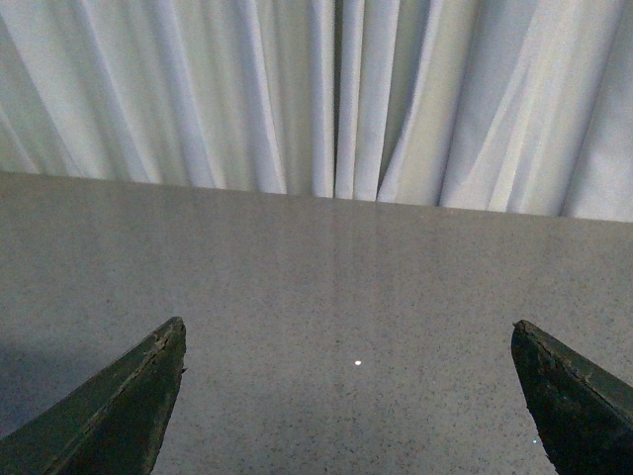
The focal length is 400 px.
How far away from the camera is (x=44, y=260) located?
54.7 centimetres

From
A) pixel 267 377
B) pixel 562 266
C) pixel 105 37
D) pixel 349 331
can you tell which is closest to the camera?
pixel 267 377

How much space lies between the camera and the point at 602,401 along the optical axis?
71 mm

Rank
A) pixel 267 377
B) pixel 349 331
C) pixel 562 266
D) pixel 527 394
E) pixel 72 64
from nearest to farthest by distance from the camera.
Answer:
pixel 527 394 < pixel 267 377 < pixel 349 331 < pixel 562 266 < pixel 72 64

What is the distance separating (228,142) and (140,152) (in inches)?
6.98

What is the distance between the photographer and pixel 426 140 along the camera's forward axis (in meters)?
0.606

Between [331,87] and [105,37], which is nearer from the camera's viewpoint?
[331,87]

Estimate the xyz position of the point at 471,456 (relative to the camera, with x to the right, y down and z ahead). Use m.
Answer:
(0.120, 0.167, 0.304)

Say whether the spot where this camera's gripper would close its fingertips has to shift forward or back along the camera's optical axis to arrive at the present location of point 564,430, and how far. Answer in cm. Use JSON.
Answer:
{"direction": "back", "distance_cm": 2.0}

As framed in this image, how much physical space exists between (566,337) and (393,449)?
0.229m

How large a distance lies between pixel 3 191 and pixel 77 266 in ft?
1.222

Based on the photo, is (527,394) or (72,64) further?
(72,64)

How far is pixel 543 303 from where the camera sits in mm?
450

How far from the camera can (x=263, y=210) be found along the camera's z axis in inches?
26.19

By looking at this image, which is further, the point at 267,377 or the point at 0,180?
the point at 0,180

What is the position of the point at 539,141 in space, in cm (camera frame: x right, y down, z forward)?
(31.9, -14.5, 55.9)

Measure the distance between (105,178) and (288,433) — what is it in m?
0.701

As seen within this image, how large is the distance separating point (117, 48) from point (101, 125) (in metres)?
0.167

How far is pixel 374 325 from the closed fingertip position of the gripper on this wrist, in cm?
33.9

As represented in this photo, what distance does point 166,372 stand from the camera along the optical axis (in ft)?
0.285

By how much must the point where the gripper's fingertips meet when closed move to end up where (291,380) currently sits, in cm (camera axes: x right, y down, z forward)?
(-3.2, 10.7, 26.9)

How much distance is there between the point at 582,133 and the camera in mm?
553

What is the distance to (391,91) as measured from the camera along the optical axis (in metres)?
0.565

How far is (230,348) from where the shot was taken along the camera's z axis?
1.327 ft

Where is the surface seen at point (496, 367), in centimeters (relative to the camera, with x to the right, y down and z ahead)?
(17.2, 12.0, 37.5)

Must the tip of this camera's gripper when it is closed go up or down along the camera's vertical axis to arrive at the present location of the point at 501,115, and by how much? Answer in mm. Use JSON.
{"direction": "up", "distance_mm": 193}

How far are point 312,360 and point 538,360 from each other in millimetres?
319
